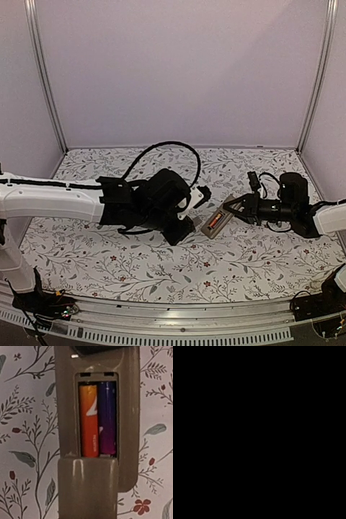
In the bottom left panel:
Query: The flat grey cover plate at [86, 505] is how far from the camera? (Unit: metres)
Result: 0.091 m.
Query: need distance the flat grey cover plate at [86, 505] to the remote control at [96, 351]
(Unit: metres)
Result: 0.074 m.
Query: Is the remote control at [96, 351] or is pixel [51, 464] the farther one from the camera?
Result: Pixel [51, 464].
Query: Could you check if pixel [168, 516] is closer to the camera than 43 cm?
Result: Yes.
